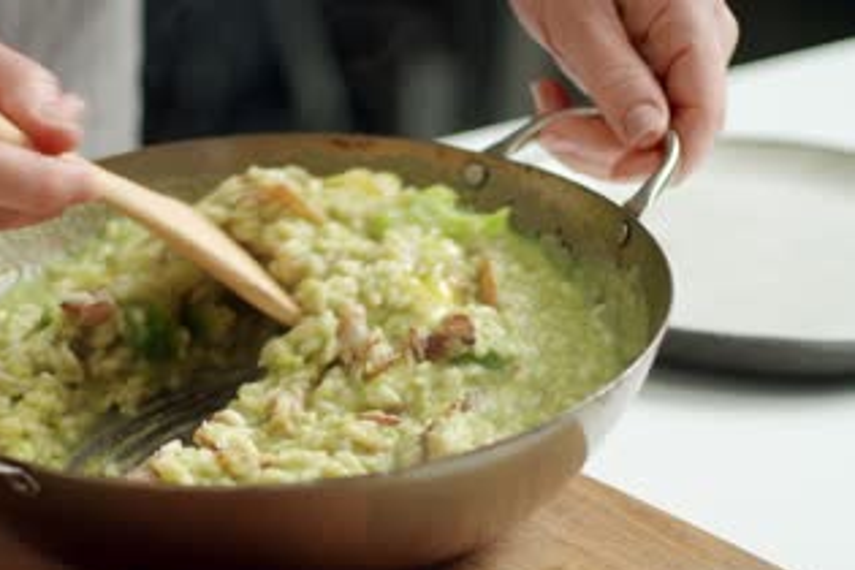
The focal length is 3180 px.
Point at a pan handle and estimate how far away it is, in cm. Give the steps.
Pixel: (552, 118)
Edge pixels: (508, 134), (671, 177)
Size in the image = √((671 − 508)² + (177 − 134)²) = 169 px
True size ≈ 7.1 cm
Distance from the camera = focal length × true size ÷ size in the image = 3180 × 7.1 ÷ 169 = 133.6 cm
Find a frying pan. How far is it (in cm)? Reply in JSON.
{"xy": [318, 506], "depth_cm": 107.5}
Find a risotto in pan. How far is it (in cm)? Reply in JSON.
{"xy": [324, 378], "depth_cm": 122.0}
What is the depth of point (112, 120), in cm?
168.0
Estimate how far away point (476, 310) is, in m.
1.24
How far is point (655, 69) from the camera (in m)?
1.37
